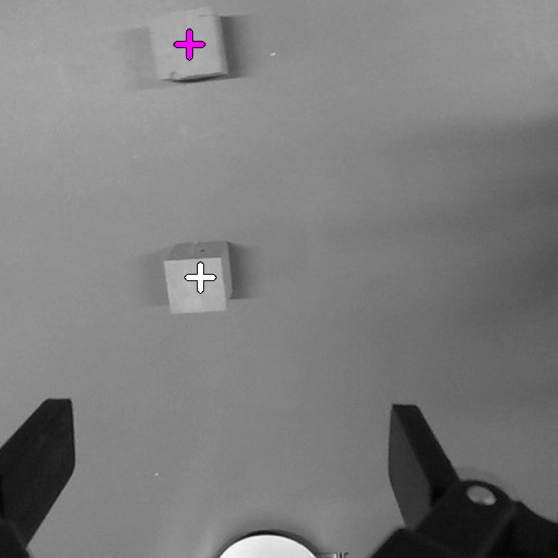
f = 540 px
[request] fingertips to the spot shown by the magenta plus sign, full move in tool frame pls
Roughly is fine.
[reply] left by 62 mm, up by 206 mm, forward by 354 mm
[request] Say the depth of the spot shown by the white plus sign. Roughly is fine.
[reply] 557 mm
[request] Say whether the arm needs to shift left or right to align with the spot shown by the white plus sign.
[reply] left
